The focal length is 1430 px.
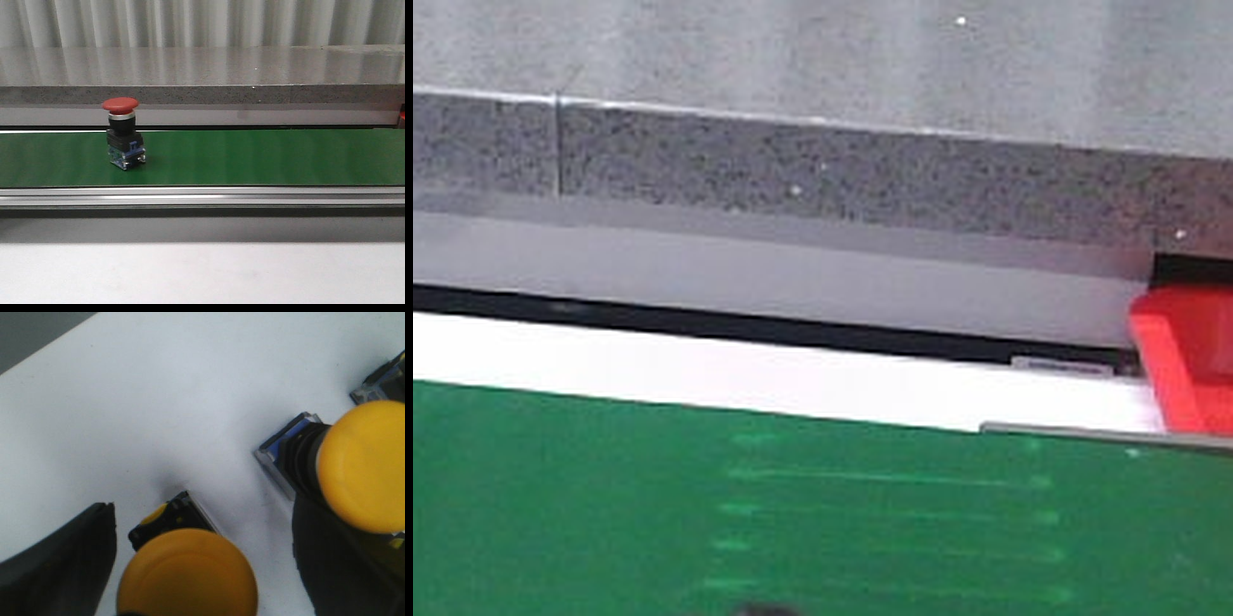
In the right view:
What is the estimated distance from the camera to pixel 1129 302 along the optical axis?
54.9cm

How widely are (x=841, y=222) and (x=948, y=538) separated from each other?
0.214 metres

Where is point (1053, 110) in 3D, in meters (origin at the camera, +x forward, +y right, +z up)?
(0.546, 0.085, 0.074)

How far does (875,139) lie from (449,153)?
158 mm

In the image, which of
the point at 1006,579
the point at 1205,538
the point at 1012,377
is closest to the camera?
the point at 1006,579

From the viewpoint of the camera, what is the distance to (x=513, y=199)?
0.546m

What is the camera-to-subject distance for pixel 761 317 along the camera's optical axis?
0.573 metres

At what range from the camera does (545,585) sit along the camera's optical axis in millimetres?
306

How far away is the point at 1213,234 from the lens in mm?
520

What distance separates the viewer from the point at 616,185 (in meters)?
0.529

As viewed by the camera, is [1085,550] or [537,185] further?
[537,185]

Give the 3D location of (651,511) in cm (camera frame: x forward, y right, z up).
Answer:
(33.4, -4.0, -4.8)

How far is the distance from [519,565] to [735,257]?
0.259 metres

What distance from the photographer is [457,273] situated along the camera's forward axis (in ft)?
1.865

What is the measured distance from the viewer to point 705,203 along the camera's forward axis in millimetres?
530

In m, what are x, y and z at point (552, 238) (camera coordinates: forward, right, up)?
(0.557, -0.106, 0.027)

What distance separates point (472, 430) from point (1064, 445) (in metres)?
0.152

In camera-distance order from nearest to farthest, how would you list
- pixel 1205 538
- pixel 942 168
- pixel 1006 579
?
pixel 1006 579
pixel 1205 538
pixel 942 168

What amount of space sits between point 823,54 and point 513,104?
13.6cm

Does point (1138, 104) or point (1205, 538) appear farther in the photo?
point (1138, 104)

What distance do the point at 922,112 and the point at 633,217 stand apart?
11.6cm

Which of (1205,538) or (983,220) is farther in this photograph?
(983,220)

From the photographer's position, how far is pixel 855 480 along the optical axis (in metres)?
0.353
